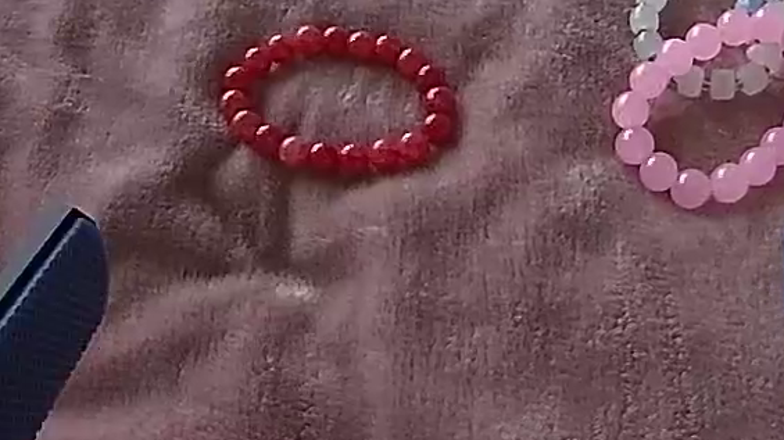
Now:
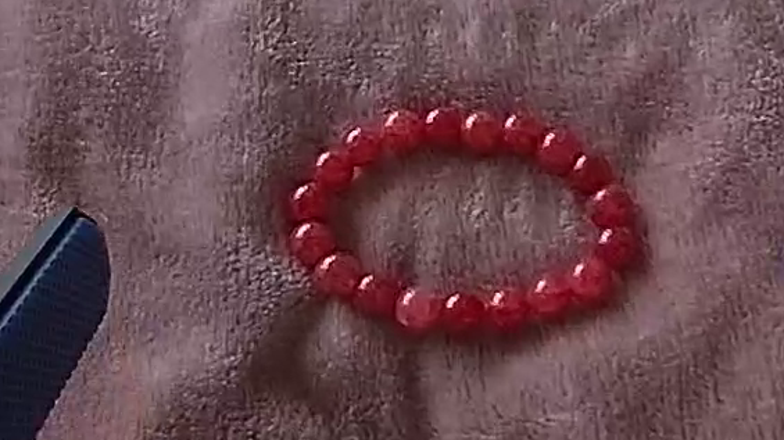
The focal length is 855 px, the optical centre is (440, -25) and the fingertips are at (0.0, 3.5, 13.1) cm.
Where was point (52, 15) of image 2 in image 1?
out of view
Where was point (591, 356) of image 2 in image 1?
[403, 193]
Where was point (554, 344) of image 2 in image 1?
[381, 184]
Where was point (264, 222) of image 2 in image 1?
[205, 87]
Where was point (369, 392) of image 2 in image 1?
[254, 203]
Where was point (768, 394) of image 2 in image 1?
[522, 237]
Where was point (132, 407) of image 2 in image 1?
[96, 192]
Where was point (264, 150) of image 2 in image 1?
[213, 43]
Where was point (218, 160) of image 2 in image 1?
[182, 46]
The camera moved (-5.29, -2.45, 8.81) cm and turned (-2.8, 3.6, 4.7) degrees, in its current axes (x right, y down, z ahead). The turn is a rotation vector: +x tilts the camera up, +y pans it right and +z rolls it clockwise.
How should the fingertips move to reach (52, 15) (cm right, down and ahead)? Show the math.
Match in image 1: out of view, so can't triangulate
Depth by eye ≈ 21.9 cm
Right of the camera ≈ -10.8 cm
Down from the camera ≈ 1.1 cm
From the fingertips = (right, down, depth) - fingertips = (-10.8, 1.1, 21.9) - (0.0, 3.5, 13.1) = (-10.8, -2.4, 8.8) cm
Between the fingers? no
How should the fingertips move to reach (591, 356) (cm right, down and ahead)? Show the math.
Match in image 1: (403, 193)
Lens distortion: significant, but it mostly cancels in the depth
Corrected for the turn = (403, 193) rotated by (2.8, -3.6, -4.7) degrees = (366, 154)
Disparity in x = 366 - 591 = -225 px
Pixels from centre = 366 - 440 = -74 px
Depth = (focal length * move right - pixels from centre * move ahead) / disparity = (855 * (-5.29) - (-74) * 8.81) / (-225) = (-4522.95 - (-651.94)) / (-225) = -3871.01 / (-225) = 17.2 cm
Right of the camera ≈ 3.3 cm
Down from the camera ≈ 8.3 cm
From the fingertips = (right, down, depth) - fingertips = (3.3, 8.3, 17.2) - (0.0, 3.5, 13.1) = (3.3, 4.8, 4.1) cm
Between the fingers? no
